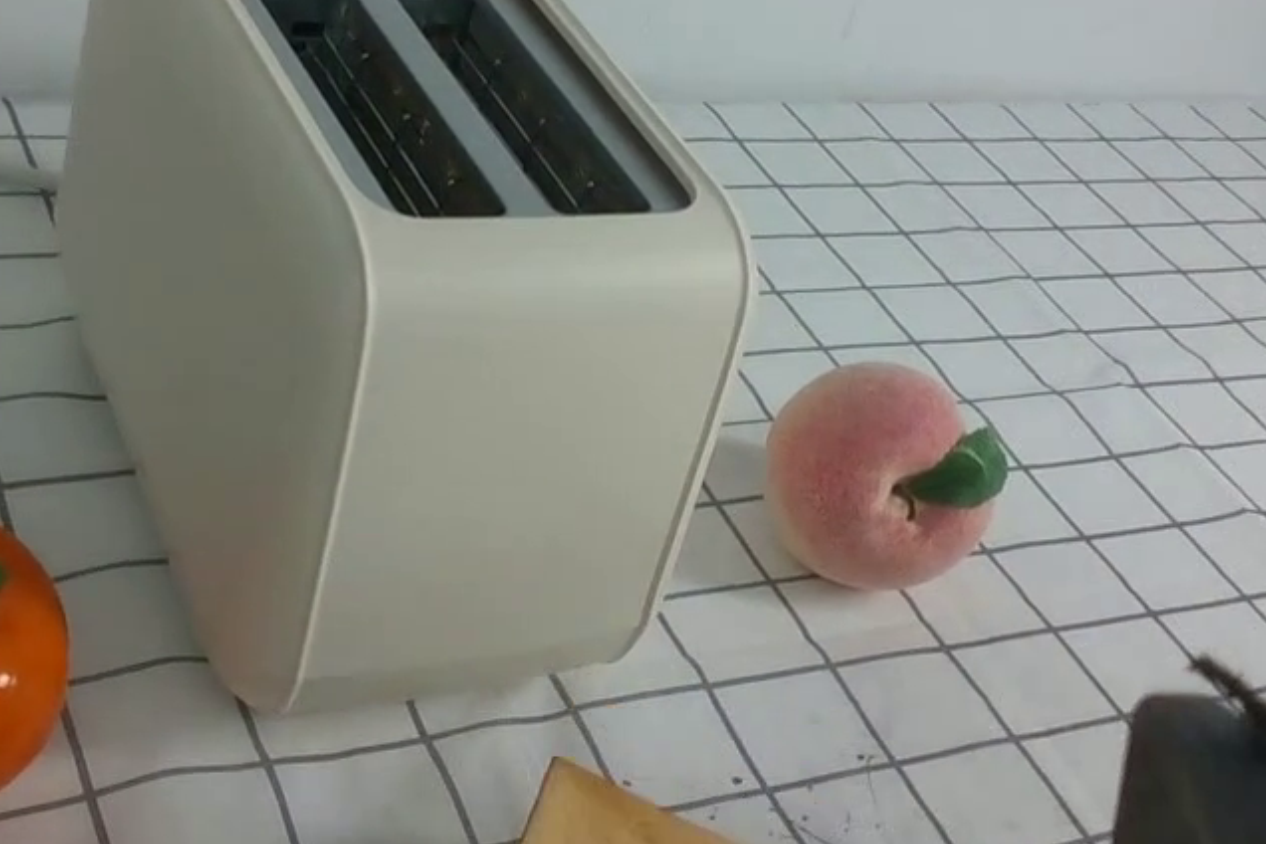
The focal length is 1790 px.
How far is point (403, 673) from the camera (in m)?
0.472
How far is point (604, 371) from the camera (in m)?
0.436
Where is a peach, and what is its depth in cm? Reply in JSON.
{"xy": [872, 474], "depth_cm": 57.1}
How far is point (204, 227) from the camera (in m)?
0.476
